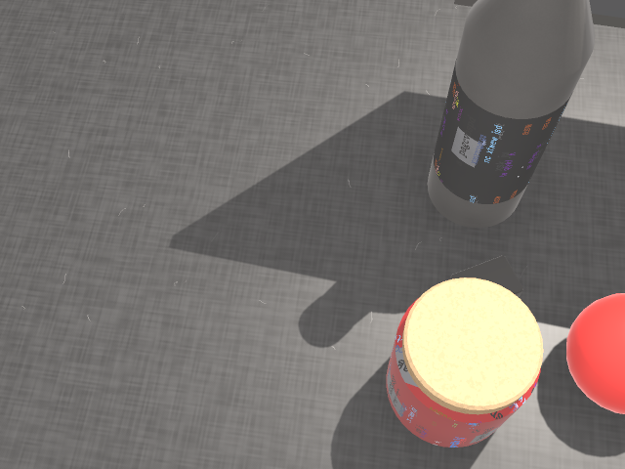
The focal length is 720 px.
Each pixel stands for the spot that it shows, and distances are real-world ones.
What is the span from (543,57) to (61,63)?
17.80 inches

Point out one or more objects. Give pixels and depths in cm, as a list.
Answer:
- jar [463, 362]: 42.7 cm

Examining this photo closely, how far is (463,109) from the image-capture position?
47.3 cm

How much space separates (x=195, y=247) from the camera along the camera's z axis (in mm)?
583

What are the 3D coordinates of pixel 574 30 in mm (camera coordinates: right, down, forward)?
(144, -112, 403)

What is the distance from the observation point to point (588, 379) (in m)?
0.48

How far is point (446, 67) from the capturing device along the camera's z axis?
65.7 centimetres

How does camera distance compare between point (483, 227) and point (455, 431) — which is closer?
point (455, 431)

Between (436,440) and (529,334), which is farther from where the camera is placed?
(436,440)

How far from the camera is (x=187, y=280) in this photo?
1.873ft

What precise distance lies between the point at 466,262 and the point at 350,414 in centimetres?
15.2

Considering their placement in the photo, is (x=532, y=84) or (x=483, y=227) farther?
(x=483, y=227)

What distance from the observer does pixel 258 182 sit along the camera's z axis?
60.9 centimetres

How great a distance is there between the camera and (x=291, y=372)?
53.7cm

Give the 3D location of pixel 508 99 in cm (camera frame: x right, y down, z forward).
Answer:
(11.7, -8.1, 43.6)

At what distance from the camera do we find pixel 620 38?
2.188 ft

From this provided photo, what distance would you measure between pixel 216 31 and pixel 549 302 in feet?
1.26

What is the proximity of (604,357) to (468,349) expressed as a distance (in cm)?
10.5
